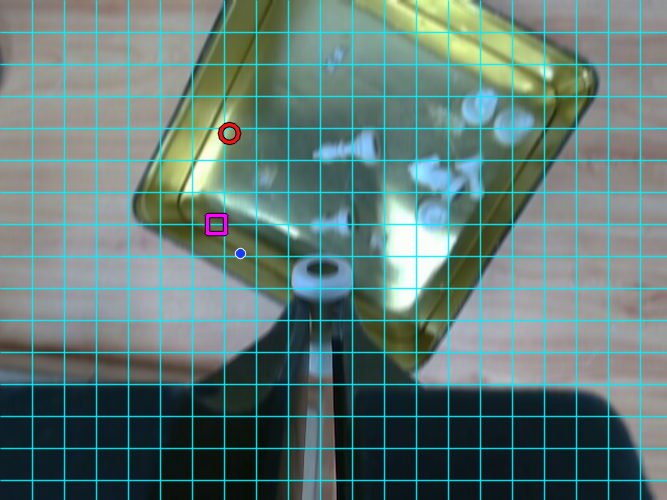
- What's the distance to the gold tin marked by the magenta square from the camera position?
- about 0.279 m
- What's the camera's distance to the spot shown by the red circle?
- about 0.270 m
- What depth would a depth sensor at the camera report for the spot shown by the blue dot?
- about 0.279 m
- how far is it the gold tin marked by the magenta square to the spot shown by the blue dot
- about 0.023 m
